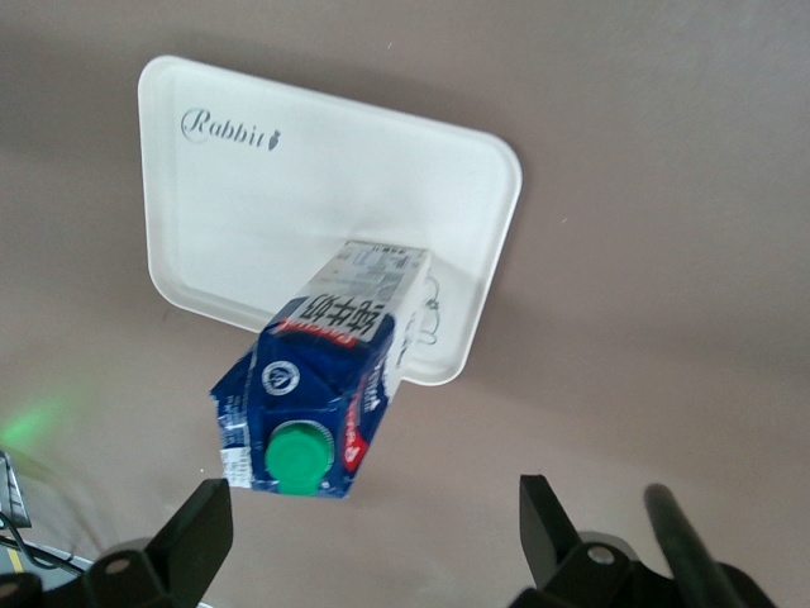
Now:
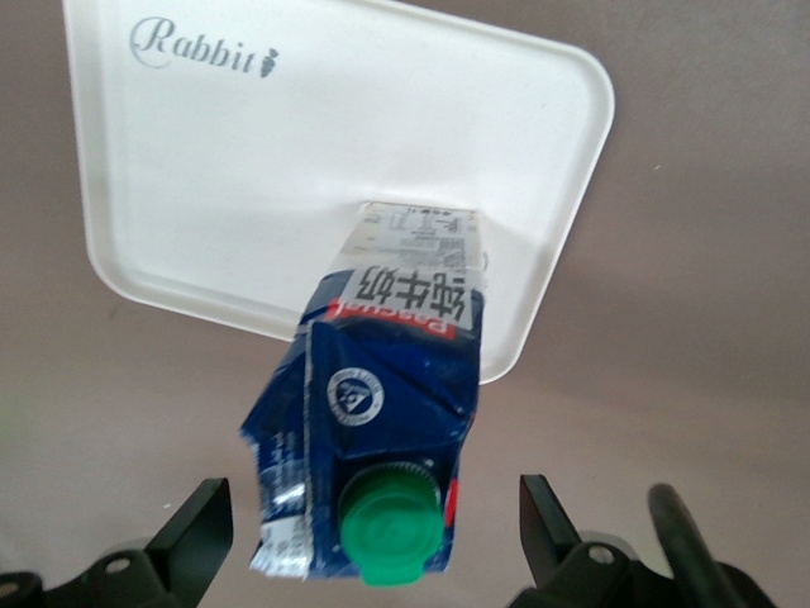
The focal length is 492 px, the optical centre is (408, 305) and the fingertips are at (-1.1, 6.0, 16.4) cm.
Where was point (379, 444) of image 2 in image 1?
[293, 408]
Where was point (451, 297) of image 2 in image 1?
[366, 318]
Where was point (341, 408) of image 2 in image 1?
[270, 384]
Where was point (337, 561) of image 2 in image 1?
[267, 478]
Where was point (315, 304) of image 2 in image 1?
[275, 320]
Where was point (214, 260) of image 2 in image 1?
[237, 279]
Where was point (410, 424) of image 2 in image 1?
[310, 397]
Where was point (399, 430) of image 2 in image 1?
[303, 399]
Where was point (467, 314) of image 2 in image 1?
[372, 331]
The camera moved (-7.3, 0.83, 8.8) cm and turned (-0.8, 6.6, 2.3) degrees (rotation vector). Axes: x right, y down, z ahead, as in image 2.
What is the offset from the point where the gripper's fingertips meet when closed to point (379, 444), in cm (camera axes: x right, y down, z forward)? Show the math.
In image 1: (293, 408)
Lens distortion: small
With the camera's turn undone = (293, 408) rotated by (0.8, -6.6, -2.3) degrees = (236, 410)
Shift in x = 236 - 379 = -143 px
Pixels from centre = 236 - 408 = -172 px
Depth = (focal length * move right - pixels from centre * move ahead) / shift = (492 * (-7.3) - (-172) * 8.8) / (-143) = (-3591.6 - (-1513.6)) / (-143) = -2078 / (-143) = 14.5 cm
Right of the camera = (x - centre x) * depth / focal length = (379 - 408) * 14.5 / 492 = -0.9 cm
Down from the camera = (y - centre y) * depth / focal length = (444 - 305) * 14.5 / 492 = 4.1 cm
Offset = (right, down, depth) - fingertips = (-0.9, 4.1, 14.5) - (-1.1, 6.0, 16.4) = (0.2, -1.9, -1.9) cm
Between the fingers? no
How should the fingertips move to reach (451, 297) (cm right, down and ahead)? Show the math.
In image 1: (366, 318)
Lens distortion: small
With the camera's turn undone = (366, 318) rotated by (0.8, -6.6, -2.3) degrees = (309, 314)
Shift in x = 309 - 451 = -142 px
Pixels from centre = 309 - 408 = -99 px
Depth = (focal length * move right - pixels from centre * move ahead) / shift = (492 * (-7.3) - (-99) * 8.8) / (-142) = (-3591.6 - (-871.2)) / (-142) = -2720.4 / (-142) = 19.2 cm
Right of the camera = (x - centre x) * depth / focal length = (451 - 408) * 19.2 / 492 = 1.7 cm
Down from the camera = (y - centre y) * depth / focal length = (297 - 305) * 19.2 / 492 = -0.3 cm
Offset = (right, down, depth) - fingertips = (1.7, -0.3, 19.2) - (-1.1, 6.0, 16.4) = (2.8, -6.3, 2.8) cm
Between the fingers? no
